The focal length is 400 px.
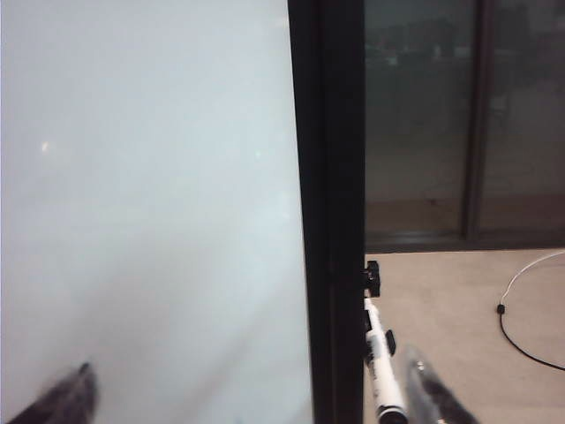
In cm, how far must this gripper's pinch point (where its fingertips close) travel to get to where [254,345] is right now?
20.0

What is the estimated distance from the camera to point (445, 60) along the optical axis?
5.857 ft

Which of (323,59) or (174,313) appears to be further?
(174,313)

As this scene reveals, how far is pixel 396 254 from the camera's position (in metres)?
2.077

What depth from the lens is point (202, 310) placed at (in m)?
0.278

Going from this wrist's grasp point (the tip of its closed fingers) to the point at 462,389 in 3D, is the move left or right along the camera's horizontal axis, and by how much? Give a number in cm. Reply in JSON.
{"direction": "right", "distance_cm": 56.6}

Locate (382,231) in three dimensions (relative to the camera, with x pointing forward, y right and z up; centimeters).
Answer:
(207.9, 49.3, -10.9)

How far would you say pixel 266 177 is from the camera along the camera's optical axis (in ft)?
0.779

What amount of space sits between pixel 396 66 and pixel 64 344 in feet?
5.875

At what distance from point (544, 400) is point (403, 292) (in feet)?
2.159

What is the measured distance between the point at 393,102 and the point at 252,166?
5.767ft

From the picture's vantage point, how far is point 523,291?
1773mm

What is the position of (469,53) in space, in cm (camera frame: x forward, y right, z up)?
(178.1, 80.1, 69.4)

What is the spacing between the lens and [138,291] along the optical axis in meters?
0.276

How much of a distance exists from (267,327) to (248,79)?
16.4 cm

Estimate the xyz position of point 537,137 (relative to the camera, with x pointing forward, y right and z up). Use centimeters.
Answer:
(192.3, 119.0, 35.0)

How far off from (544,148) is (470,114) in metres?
0.420

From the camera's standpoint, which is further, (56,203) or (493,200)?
(493,200)

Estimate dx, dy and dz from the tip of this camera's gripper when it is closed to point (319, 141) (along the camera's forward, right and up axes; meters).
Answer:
(0.125, 0.026, 0.075)

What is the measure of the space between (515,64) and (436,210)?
742 millimetres

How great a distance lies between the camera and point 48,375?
0.314 m

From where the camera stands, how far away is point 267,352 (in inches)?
11.33

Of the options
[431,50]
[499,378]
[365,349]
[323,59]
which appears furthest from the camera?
[431,50]

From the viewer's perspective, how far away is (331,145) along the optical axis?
0.691 ft

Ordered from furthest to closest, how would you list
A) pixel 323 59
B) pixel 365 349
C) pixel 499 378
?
pixel 499 378, pixel 365 349, pixel 323 59

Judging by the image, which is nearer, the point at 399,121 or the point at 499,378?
the point at 499,378

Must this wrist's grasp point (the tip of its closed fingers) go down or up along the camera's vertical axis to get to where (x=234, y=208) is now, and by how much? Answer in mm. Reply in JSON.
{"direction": "up", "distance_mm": 39}
